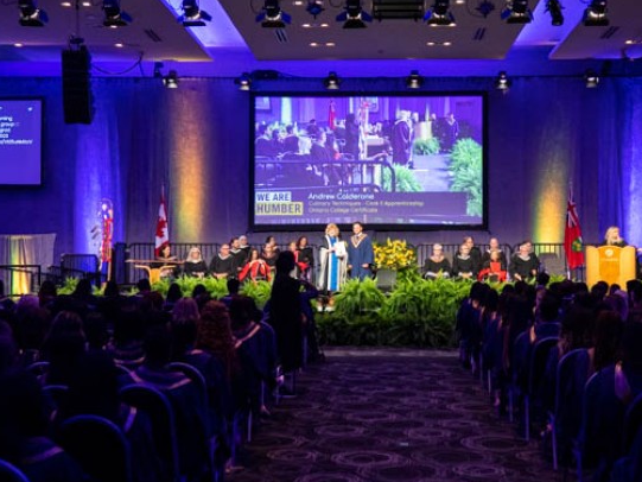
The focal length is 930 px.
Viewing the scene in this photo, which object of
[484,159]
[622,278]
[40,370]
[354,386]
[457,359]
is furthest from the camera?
[484,159]

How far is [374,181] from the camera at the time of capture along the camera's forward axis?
19.4 meters

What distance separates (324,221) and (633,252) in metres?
6.58

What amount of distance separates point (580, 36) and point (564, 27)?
778 millimetres

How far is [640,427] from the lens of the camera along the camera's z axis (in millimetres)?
3422

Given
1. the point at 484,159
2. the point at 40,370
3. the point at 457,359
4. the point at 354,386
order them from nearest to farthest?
the point at 40,370 < the point at 354,386 < the point at 457,359 < the point at 484,159

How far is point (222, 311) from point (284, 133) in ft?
47.4

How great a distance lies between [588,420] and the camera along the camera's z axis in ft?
14.5

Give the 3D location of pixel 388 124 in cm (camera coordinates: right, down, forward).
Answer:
(143, -247, 1952)

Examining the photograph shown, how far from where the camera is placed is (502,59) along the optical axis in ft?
65.1

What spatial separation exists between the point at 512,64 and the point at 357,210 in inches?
182

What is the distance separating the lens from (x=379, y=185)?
1943 centimetres

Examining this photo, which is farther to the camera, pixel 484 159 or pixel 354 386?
pixel 484 159

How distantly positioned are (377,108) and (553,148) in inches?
153

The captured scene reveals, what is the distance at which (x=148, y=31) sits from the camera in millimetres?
16391

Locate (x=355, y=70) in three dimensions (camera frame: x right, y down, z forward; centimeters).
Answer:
(75, -370, 2011)

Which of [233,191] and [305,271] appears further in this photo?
[233,191]

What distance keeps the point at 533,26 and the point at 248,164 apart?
6599 mm

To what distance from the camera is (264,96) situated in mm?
19941

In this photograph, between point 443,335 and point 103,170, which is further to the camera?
point 103,170

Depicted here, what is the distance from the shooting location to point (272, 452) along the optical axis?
6.48 metres

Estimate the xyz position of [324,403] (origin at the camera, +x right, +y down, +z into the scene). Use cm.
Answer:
(3, 147, 847)

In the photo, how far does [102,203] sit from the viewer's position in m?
20.1
